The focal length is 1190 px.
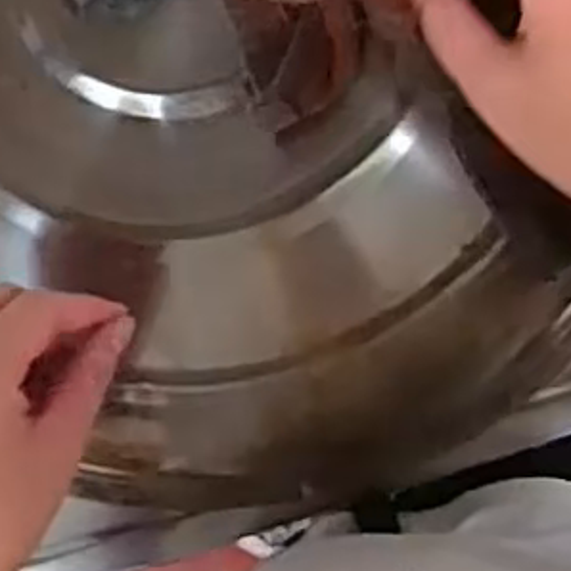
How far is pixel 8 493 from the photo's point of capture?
452mm

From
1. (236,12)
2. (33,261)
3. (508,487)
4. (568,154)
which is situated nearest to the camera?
(568,154)

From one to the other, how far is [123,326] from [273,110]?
0.114m

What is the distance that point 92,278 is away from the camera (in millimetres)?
586

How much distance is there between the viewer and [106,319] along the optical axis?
494 millimetres

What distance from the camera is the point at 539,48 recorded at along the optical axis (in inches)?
16.74

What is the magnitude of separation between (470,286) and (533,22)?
0.507 feet

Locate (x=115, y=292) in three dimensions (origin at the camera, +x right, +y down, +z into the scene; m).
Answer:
(-0.083, 0.004, 0.587)

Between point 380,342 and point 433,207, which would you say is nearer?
point 380,342

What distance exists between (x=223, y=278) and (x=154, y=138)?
11.25 inches

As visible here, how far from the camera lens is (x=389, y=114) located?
21.44 inches

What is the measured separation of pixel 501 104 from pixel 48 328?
0.625 ft

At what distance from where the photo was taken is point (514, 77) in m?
0.433

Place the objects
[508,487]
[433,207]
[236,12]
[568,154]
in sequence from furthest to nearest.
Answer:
[433,207] > [508,487] > [236,12] > [568,154]

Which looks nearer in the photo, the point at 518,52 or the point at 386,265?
the point at 518,52

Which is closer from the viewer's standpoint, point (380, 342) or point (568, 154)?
point (568, 154)

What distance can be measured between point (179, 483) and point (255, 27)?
24.8 centimetres

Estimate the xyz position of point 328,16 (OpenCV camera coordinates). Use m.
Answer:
(0.018, -0.112, 0.510)

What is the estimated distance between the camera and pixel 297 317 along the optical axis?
2.876 ft

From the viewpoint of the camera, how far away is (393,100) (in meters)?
0.543

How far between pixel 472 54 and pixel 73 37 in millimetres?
197

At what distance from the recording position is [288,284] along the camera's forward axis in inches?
34.40

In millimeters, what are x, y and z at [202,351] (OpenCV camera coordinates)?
(-63, 50, 895)
